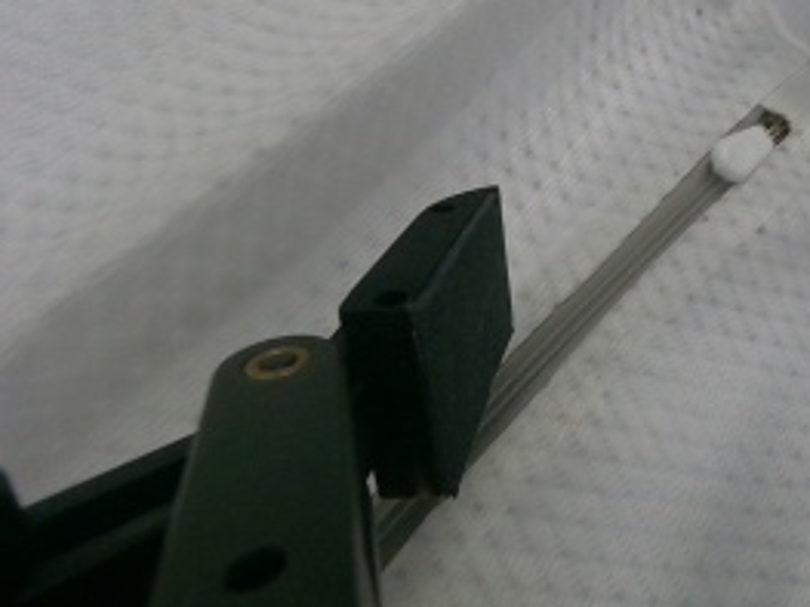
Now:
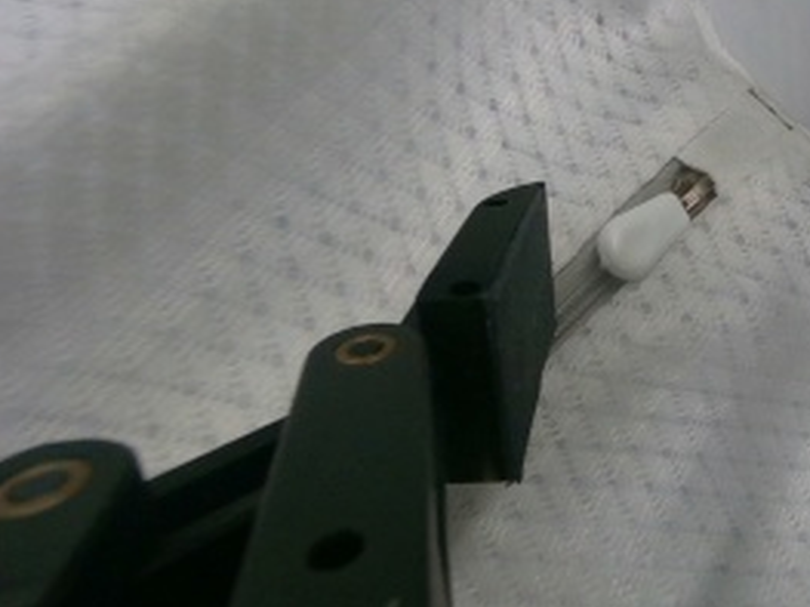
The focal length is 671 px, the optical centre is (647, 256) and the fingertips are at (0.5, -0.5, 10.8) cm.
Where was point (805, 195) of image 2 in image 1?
out of view
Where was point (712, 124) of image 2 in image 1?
[785, 83]
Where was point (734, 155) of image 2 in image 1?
[802, 103]
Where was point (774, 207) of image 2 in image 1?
out of view
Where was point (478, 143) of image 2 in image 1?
[622, 93]
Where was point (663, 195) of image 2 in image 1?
[754, 127]
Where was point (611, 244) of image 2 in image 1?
[721, 157]
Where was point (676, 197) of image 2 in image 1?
[763, 130]
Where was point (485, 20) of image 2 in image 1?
[624, 9]
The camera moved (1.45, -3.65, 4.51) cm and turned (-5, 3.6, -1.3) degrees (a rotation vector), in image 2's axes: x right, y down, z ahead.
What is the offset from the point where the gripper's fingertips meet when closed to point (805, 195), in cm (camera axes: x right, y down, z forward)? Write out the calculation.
Same point in image 1: out of view, so can't triangulate
Depth by eye: about 14.0 cm
Right of the camera = (x - centre x) * depth / focal length = (805 - 647) * 14.0 / 671 = 3.3 cm
Down from the camera = (y - centre y) * depth / focal length = (195 - 256) * 14.0 / 671 = -1.3 cm
Offset = (right, down, depth) - fingertips = (3.3, -1.3, 14.0) - (0.5, -0.5, 10.8) = (2.8, -0.8, 3.2) cm
Is that point where the fingertips would close? no
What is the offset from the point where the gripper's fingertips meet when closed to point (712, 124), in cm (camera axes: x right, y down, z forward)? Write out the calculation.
Same point in image 1: (785, 83)
Lens distortion: small
Without the rotation = (785, 83) rotated by (5, -3.6, 1.3) degrees = (749, 24)
Parallax in y = 24 - 124 = -100 px
Pixels from centre = 24 - 256 = -232 px
Depth = (focal length * move down - pixels from centre * move ahead) / parallax = (671 * (-3.65) - (-232) * 4.51) / (-100) = (-2449.15 - (-1046.32)) / (-100) = -1402.83 / (-100) = 14.0 cm
Right of the camera = (x - centre x) * depth / focal length = (712 - 647) * 14.0 / 671 = 1.4 cm
Down from the camera = (y - centre y) * depth / focal length = (124 - 256) * 14.0 / 671 = -2.8 cm
Offset = (right, down, depth) - fingertips = (1.4, -2.8, 14.0) - (0.5, -0.5, 10.8) = (0.9, -2.3, 3.2) cm
Is that point where the fingertips would close? no
